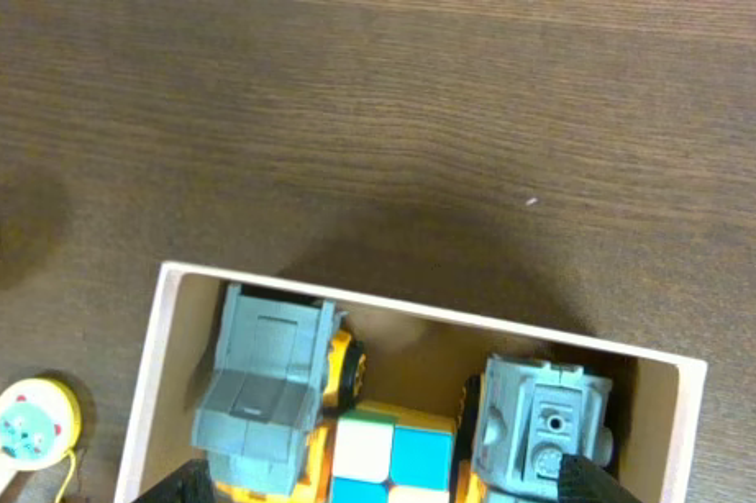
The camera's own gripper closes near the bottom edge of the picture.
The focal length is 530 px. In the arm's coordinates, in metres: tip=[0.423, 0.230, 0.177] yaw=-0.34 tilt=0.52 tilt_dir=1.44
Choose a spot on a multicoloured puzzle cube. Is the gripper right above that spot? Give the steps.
Multicoloured puzzle cube: pixel (392, 461)
Going straight down, the gripper lands at: (414, 388)
Error right in the picture ≈ -0.008 m
Error up in the picture ≈ -0.026 m
Picture right, in the arm's axes = (cos(yaw), sin(yaw)) = (cos(-0.34), sin(-0.34)) = (0.943, -0.333)
Picture up, in the arm's axes = (-sin(yaw), cos(yaw)) = (0.333, 0.943)
Move = error right * picture right + error up * picture up = -0.008 * (0.943, -0.333) + (-0.026) * (0.333, 0.943) = (-0.016, -0.022) m
Target = tip + move = (0.423, 0.230) + (-0.016, -0.022) = (0.407, 0.208) m
Distance to move = sqrt((-0.016)^2 + (-0.022)^2) = 0.027 m
Lined up (within 0.02 m)? 0.027 >= 0.02, so no
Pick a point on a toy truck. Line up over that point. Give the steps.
Toy truck: pixel (289, 359)
Going straight down, the gripper lands at: (414, 388)
Error right in the picture ≈ -0.051 m
Error up in the picture ≈ 0.017 m
Picture right, in the arm's axes = (cos(yaw), sin(yaw)) = (cos(-0.34), sin(-0.34)) = (0.943, -0.333)
Picture up, in the arm's axes = (-sin(yaw), cos(yaw)) = (0.333, 0.943)
Move = error right * picture right + error up * picture up = -0.051 * (0.943, -0.333) + 0.017 * (0.333, 0.943) = (-0.042, 0.033) m
Target = tip + move = (0.423, 0.230) + (-0.042, 0.033) = (0.381, 0.263) m
Distance to move = sqrt((-0.042)^2 + 0.033^2) = 0.053 m
Lined up to begin with (within 0.02 m)? 0.053 >= 0.02, so no
